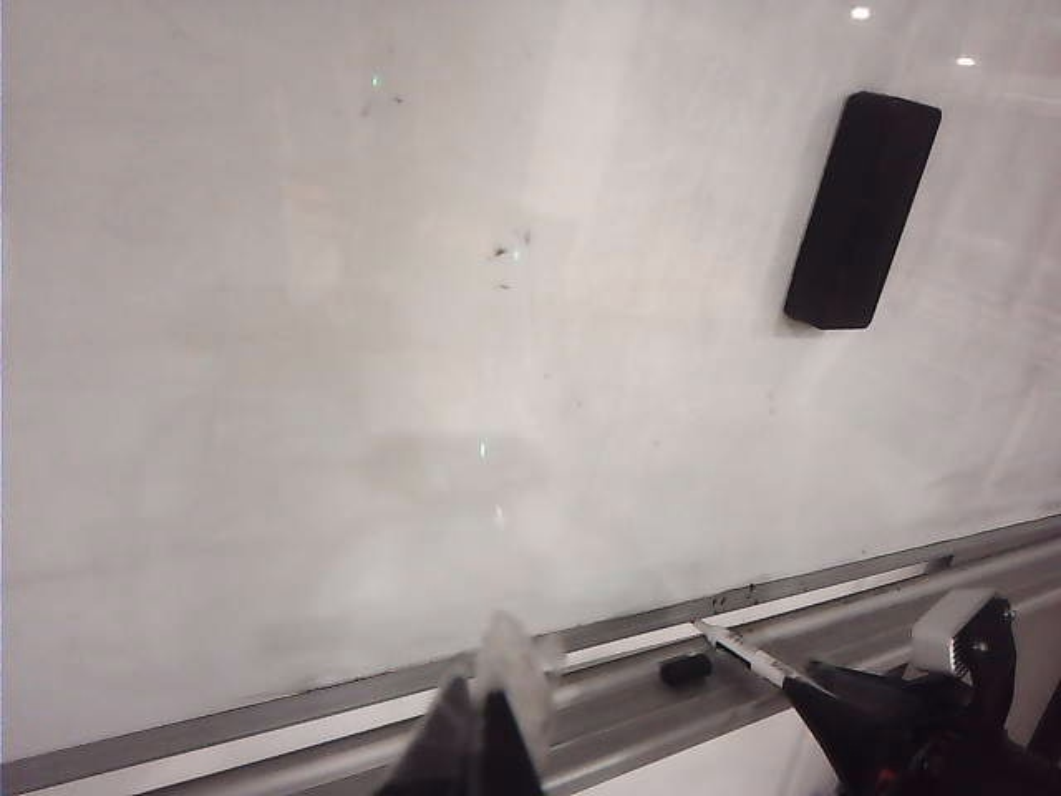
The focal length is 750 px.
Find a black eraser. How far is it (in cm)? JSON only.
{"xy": [864, 208], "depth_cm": 40.5}
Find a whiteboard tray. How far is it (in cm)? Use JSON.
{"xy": [630, 687], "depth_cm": 47.9}
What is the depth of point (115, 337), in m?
0.257
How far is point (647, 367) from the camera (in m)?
0.401
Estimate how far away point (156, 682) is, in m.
0.322
